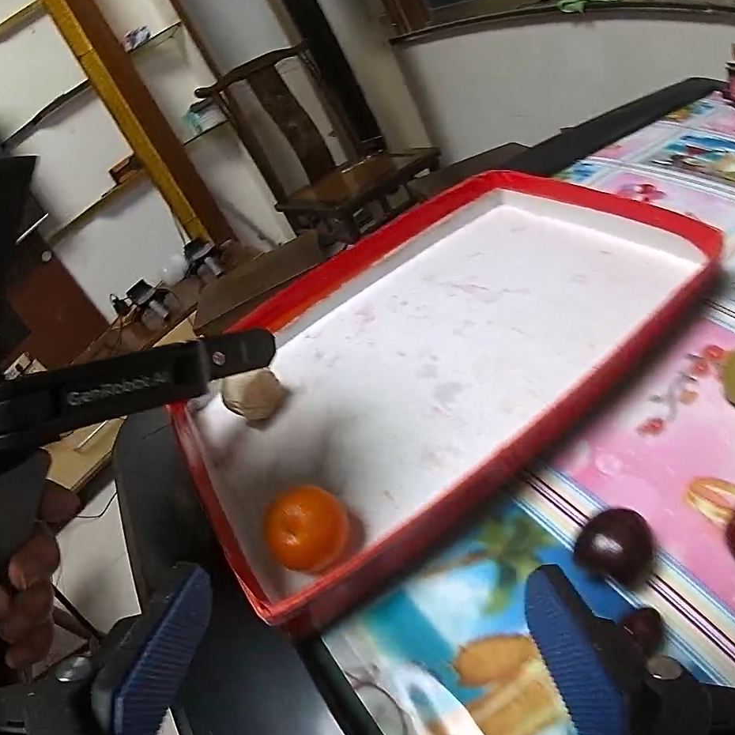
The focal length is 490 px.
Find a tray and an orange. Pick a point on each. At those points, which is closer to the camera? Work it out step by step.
Tray: pixel (446, 347), depth ≈ 25.9 cm
Orange: pixel (305, 522), depth ≈ 18.5 cm
Compare the depths: 18.5 < 25.9
Answer: orange
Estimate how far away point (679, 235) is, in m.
0.225
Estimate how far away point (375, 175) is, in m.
1.365
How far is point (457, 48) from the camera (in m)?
1.383
